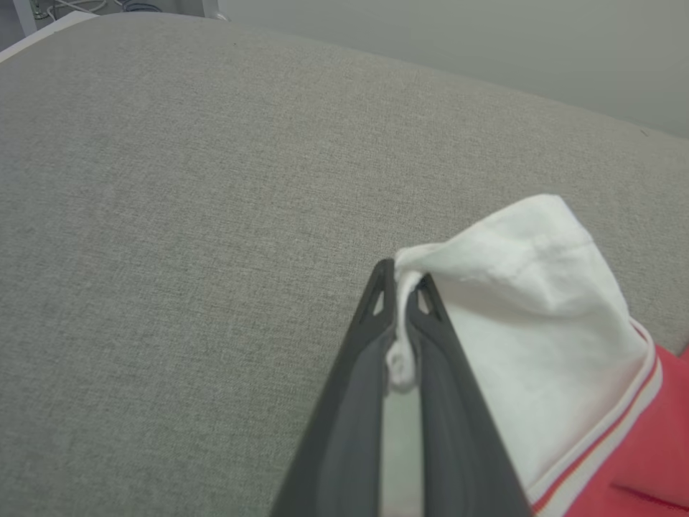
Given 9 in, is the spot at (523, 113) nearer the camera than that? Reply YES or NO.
NO

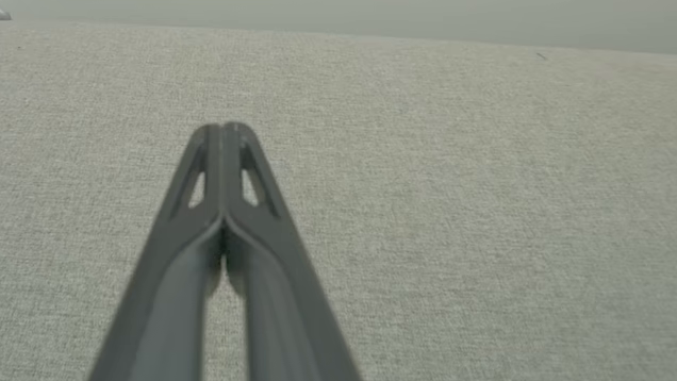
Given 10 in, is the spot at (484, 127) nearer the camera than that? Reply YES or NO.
NO

